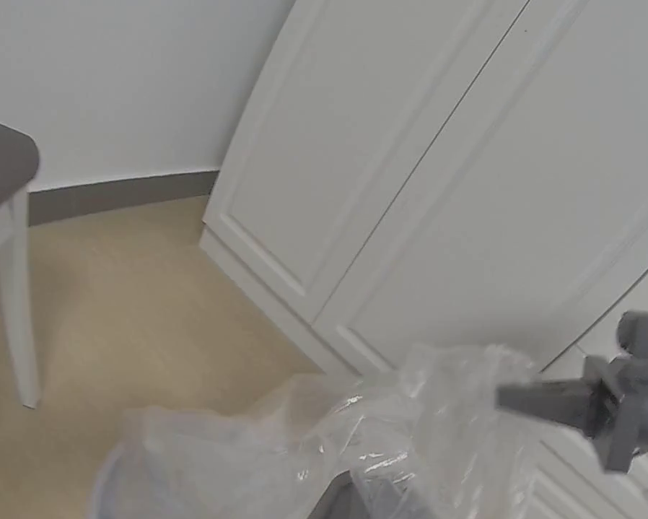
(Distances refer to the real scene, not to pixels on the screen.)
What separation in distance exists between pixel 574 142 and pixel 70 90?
35.90 inches

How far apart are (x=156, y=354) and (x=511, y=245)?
68.0cm

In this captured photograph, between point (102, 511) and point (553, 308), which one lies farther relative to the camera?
point (553, 308)

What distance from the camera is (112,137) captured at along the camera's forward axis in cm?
80.3

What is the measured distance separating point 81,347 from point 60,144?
0.431 meters

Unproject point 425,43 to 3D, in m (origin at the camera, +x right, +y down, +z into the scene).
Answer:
(0.160, -0.361, 0.558)

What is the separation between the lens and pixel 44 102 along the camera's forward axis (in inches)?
24.34

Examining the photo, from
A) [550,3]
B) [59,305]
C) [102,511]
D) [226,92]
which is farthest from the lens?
[226,92]

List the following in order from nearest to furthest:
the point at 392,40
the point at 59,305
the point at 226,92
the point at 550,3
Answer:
the point at 550,3, the point at 392,40, the point at 59,305, the point at 226,92

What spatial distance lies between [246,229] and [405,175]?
1.339 ft

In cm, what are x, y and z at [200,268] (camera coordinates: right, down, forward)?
(-31.6, 2.2, 94.1)

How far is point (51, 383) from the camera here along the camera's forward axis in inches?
21.28

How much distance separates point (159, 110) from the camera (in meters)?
0.857

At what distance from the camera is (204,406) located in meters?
0.653

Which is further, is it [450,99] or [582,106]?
[450,99]

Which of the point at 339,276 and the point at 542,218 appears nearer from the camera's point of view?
the point at 542,218

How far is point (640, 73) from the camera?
389 mm

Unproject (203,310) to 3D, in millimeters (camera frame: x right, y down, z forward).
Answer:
(-278, 113, 838)

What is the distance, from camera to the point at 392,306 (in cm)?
70.2

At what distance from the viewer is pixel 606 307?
484 mm

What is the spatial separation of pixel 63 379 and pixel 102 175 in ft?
1.675

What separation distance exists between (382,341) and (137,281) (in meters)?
0.558

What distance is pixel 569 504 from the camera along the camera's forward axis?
0.562 metres
